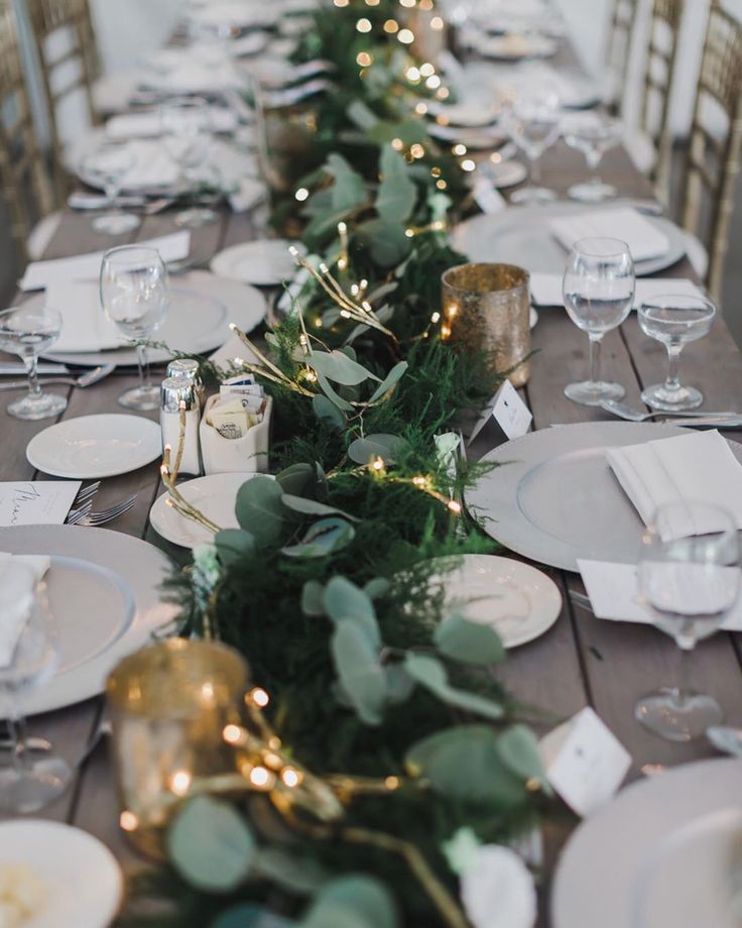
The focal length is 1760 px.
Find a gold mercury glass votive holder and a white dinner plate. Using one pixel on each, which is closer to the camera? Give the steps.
Gold mercury glass votive holder: at (172, 731), depth: about 141.8 cm
White dinner plate: at (539, 239), depth: about 252.5 cm
Depths: 141.8 < 252.5
Answer: gold mercury glass votive holder
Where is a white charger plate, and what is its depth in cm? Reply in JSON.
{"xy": [184, 319], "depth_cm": 229.9}
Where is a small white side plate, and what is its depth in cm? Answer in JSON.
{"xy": [96, 446], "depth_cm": 199.2}
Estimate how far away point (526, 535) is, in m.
1.774
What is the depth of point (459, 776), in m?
1.407
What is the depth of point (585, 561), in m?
1.724
